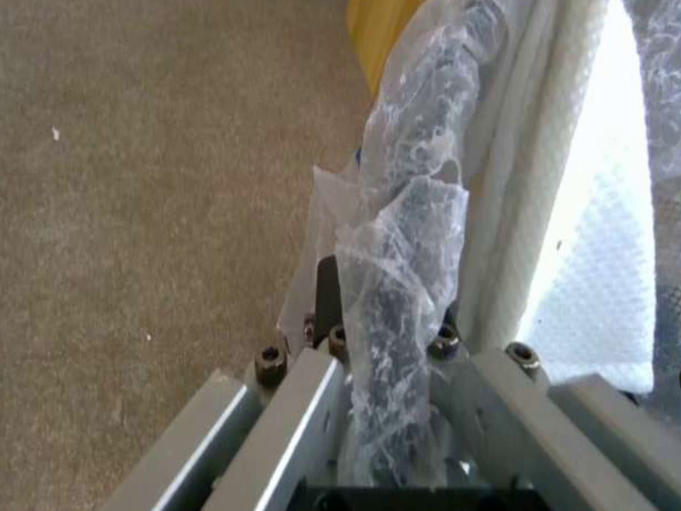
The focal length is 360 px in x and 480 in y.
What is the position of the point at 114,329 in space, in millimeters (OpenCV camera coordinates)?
(-225, 55, 357)

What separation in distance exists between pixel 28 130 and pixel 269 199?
0.29 metres

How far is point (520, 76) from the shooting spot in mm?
114

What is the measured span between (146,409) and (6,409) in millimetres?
110

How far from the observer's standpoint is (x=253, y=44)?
60.6 cm

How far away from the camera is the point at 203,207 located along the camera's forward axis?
44.4 centimetres

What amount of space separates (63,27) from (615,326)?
672 millimetres

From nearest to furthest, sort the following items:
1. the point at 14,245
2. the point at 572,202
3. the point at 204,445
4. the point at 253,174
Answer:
1. the point at 204,445
2. the point at 572,202
3. the point at 14,245
4. the point at 253,174

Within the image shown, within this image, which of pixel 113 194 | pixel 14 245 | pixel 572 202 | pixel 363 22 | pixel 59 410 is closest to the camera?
pixel 572 202

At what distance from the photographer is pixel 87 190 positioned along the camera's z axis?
0.41 meters

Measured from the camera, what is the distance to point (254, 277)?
0.42 m

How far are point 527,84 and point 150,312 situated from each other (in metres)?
0.37

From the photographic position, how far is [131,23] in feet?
1.80

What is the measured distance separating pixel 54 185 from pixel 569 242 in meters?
0.49

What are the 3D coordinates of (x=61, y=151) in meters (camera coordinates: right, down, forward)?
(-0.332, -0.093, 0.424)

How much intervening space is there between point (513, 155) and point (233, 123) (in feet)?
1.53

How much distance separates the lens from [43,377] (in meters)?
0.32

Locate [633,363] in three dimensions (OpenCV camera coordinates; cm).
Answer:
(11.2, 3.1, 14.0)

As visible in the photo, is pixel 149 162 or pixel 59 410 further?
pixel 149 162

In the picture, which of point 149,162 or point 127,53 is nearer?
point 149,162

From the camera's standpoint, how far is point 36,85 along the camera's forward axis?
453mm

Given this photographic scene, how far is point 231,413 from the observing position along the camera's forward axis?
0.08 m

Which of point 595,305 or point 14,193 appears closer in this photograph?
point 595,305
